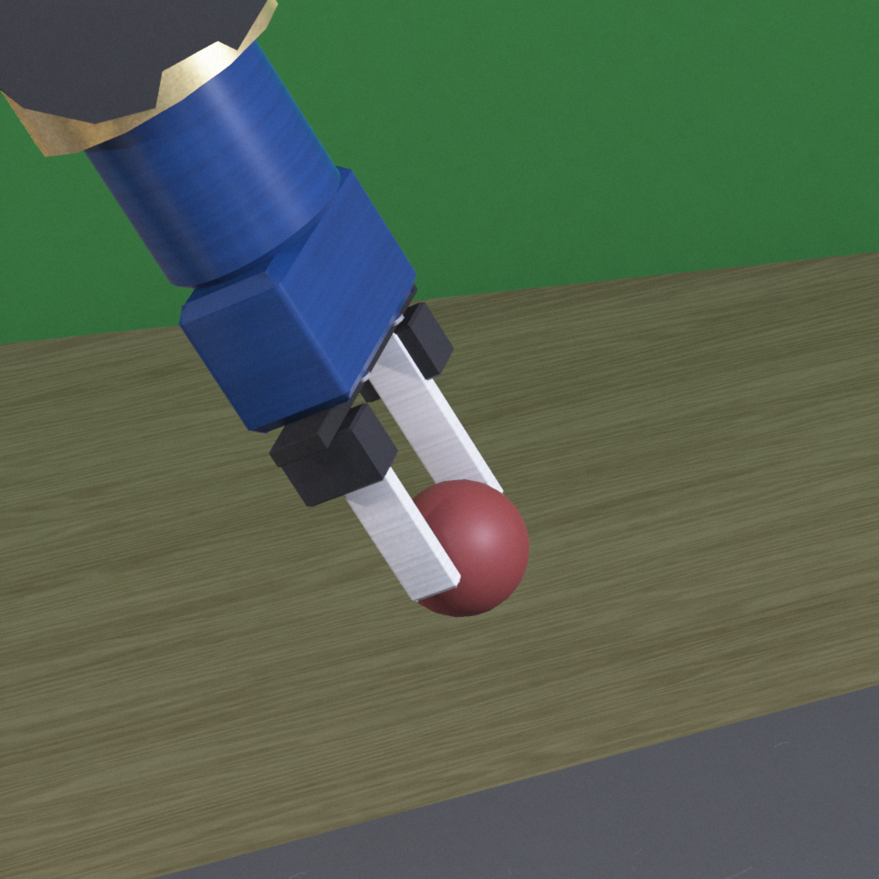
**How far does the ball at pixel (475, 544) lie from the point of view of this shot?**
1.25 m.

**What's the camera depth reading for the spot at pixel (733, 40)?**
3.86 m.

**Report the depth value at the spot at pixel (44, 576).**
3.48 m.

